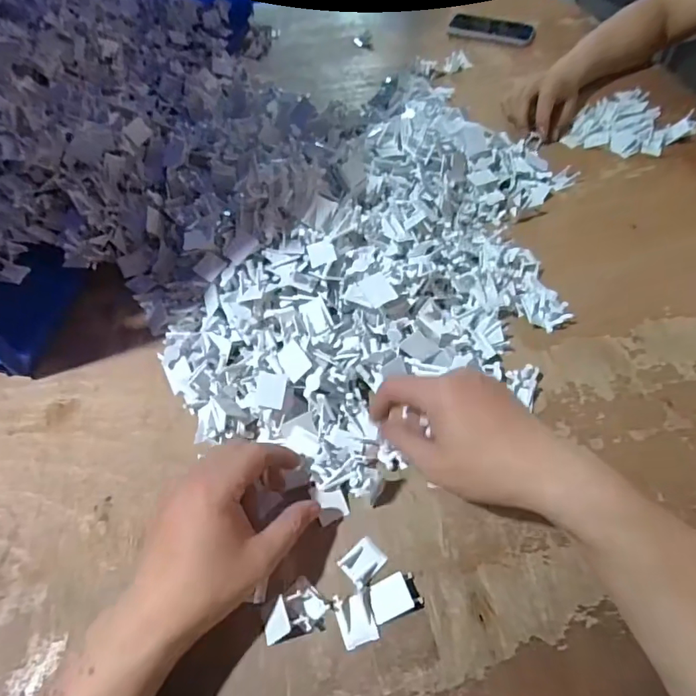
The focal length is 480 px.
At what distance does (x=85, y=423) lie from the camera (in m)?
0.42

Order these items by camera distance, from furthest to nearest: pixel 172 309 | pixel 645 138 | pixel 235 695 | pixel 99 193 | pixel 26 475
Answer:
pixel 645 138 > pixel 99 193 > pixel 172 309 > pixel 26 475 > pixel 235 695

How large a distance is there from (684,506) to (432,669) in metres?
0.23

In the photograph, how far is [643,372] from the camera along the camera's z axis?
0.44 m

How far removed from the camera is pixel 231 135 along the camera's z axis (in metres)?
0.56

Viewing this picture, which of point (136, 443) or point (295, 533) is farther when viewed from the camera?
point (136, 443)

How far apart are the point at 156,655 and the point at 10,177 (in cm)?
49.3

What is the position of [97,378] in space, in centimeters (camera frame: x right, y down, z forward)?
(-23.6, 2.9, 45.3)

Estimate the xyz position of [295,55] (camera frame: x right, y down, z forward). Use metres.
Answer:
(-0.087, -0.489, 0.813)

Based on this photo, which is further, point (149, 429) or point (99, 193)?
point (99, 193)

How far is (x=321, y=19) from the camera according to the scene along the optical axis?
89.0cm

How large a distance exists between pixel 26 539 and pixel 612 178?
28.62 inches

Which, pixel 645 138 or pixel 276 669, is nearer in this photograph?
pixel 276 669

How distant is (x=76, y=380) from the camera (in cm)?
45.0

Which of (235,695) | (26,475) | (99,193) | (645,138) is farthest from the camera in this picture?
(645,138)

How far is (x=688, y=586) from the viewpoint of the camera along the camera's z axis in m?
0.26

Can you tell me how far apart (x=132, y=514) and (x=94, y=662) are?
0.13 meters

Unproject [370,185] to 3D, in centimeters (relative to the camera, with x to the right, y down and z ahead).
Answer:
(2.3, -16.7, 50.1)

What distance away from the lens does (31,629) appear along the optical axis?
328mm

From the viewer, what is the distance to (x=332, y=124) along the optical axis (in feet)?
1.84

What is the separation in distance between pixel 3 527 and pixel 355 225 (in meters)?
0.38

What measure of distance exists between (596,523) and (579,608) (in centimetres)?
9.4

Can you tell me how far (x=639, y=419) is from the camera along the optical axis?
0.42 meters
